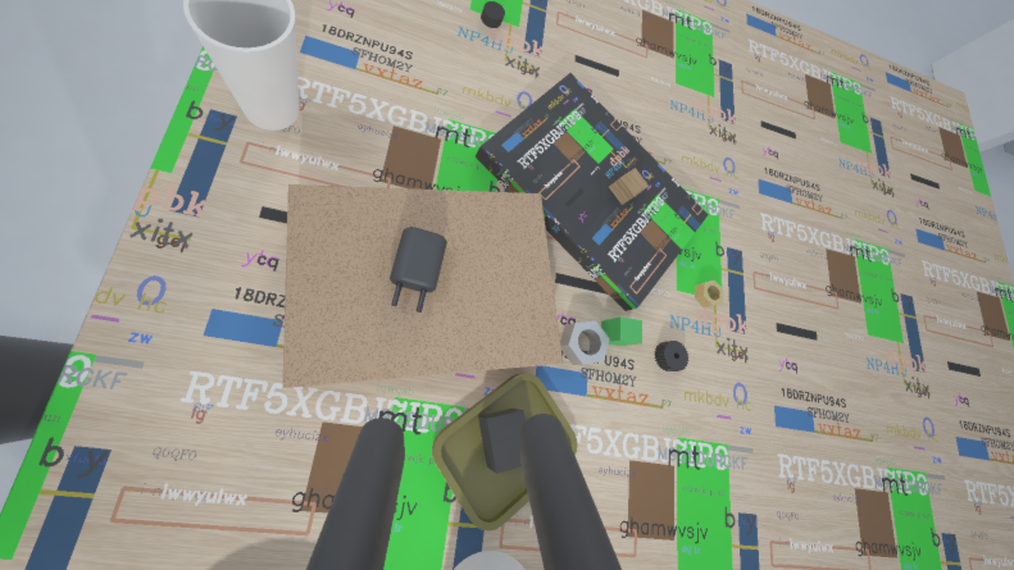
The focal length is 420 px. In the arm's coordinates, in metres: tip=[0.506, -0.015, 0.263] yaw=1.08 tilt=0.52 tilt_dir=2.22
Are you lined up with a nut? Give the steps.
Nut: at (594, 338)
Spot straight below the gripper: (391, 400)
Offset right in the picture ≈ 0.192 m
Offset up in the picture ≈ 0.050 m
Picture right, in the arm's axes = (cos(yaw), sin(yaw)) = (cos(1.08), sin(1.08)) = (0.471, 0.882)
Picture up, in the arm's axes = (-sin(yaw), cos(yaw)) = (-0.882, 0.471)
Move = offset right × picture right + offset up × picture up = 0.192 × (0.471, 0.882) + 0.050 × (-0.882, 0.471) = (0.046, 0.193) m
New position = tip + move = (0.506, -0.015) + (0.046, 0.193) = (0.552, 0.178) m
Distance to move = √(0.046² + 0.193²) = 0.198 m
Lined up (within 0.02 m)? 0.198 ≥ 0.02, so no
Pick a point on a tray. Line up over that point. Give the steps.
Tray: at (469, 460)
Spot straight below the gripper: (391, 400)
Offset right in the picture ≈ 0.067 m
Offset up in the picture ≈ -0.051 m
Picture right, in the arm's axes = (cos(yaw), sin(yaw)) = (cos(1.08), sin(1.08)) = (0.471, 0.882)
Picture up, in the arm's axes = (-sin(yaw), cos(yaw)) = (-0.882, 0.471)
Move = offset right × picture right + offset up × picture up = 0.067 × (0.471, 0.882) + (-0.051) × (-0.882, 0.471) = (0.077, 0.035) m
New position = tip + move = (0.506, -0.015) + (0.077, 0.035) = (0.583, 0.020) m
Distance to move = √(0.077² + 0.035²) = 0.085 m
Lined up before moving (within 0.02 m)? 0.085 ≥ 0.02, so no
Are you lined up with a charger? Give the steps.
Charger: at (418, 263)
Spot straight below the gripper: (391, 400)
Offset right in the picture ≈ 0.011 m
Offset up in the picture ≈ 0.100 m
Picture right, in the arm's axes = (cos(yaw), sin(yaw)) = (cos(1.08), sin(1.08)) = (0.471, 0.882)
Picture up, in the arm's axes = (-sin(yaw), cos(yaw)) = (-0.882, 0.471)
Move = offset right × picture right + offset up × picture up = 0.011 × (0.471, 0.882) + 0.100 × (-0.882, 0.471) = (-0.083, 0.057) m
New position = tip + move = (0.506, -0.015) + (-0.083, 0.057) = (0.423, 0.042) m
Distance to move = √((-0.083)² + 0.057²) = 0.101 m
Lined up (within 0.02 m)? 0.101 ≥ 0.02, so no
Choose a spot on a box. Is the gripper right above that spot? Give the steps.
Box: at (454, 322)
Spot straight below the gripper: (391, 400)
Offset right in the picture ≈ 0.044 m
Offset up in the picture ≈ 0.060 m
Picture right, in the arm's axes = (cos(yaw), sin(yaw)) = (cos(1.08), sin(1.08)) = (0.471, 0.882)
Picture up, in the arm's axes = (-sin(yaw), cos(yaw)) = (-0.882, 0.471)
Move = offset right × picture right + offset up × picture up = 0.044 × (0.471, 0.882) + 0.060 × (-0.882, 0.471) = (-0.032, 0.067) m
New position = tip + move = (0.506, -0.015) + (-0.032, 0.067) = (0.474, 0.052) m
Distance to move = √((-0.032)² + 0.067²) = 0.074 m
Lined up (within 0.02 m)? 0.074 ≥ 0.02, so no
